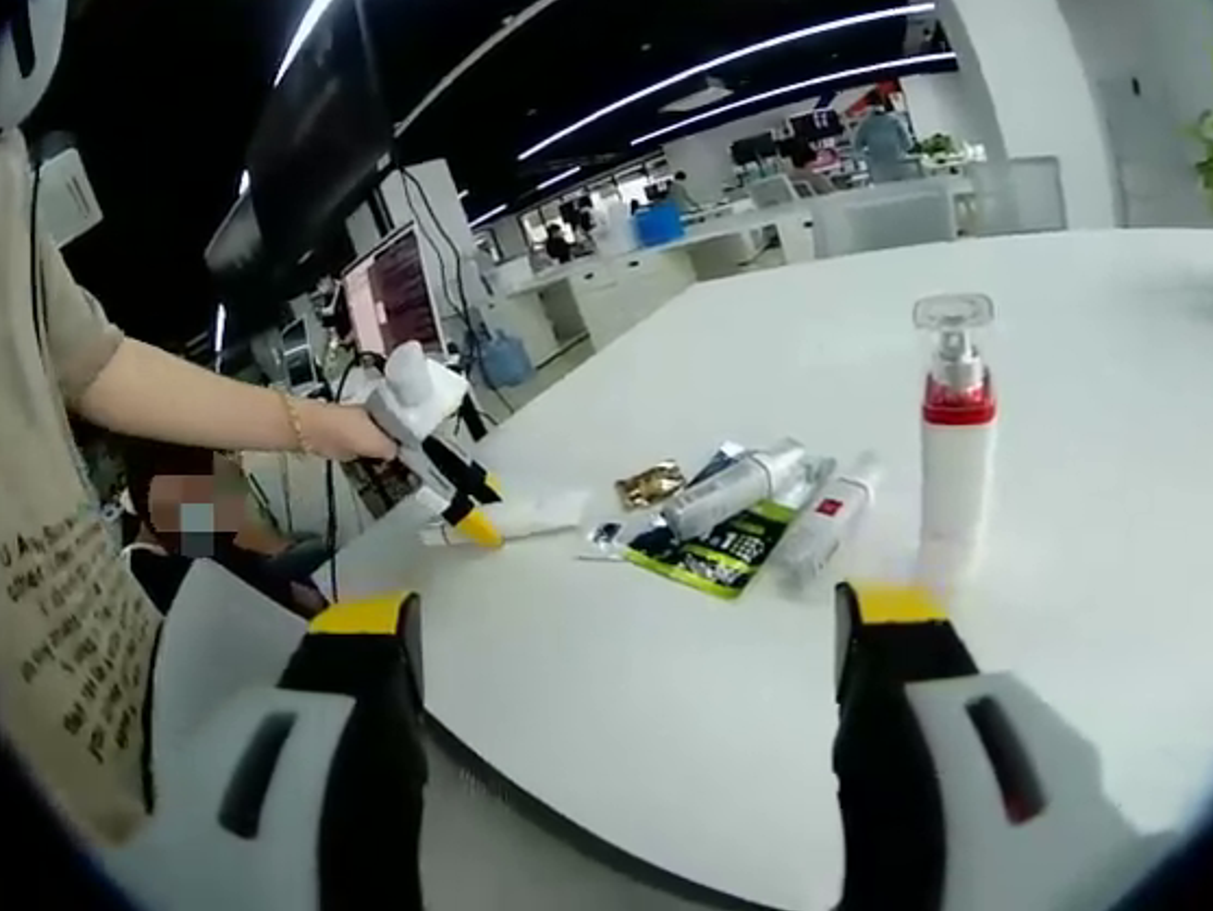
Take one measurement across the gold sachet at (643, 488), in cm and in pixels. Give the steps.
Physical size ≈ 6.0 cm
Edge pixels: (622, 498), (680, 473)
Apparent size = √((680 − 622)² + (498 − 473)²) = 63 px
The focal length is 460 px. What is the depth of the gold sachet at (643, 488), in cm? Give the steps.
Distance from the camera = focal length × physical size ÷ apparent size = 460 × 6.0 ÷ 63 = 43.8 cm
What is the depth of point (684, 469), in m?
0.44
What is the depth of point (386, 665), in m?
0.07
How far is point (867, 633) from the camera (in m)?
0.07
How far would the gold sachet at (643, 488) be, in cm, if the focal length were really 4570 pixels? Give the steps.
Distance from the camera = focal length × physical size ÷ apparent size = 4570 × 6.0 ÷ 63 = 435.2 cm
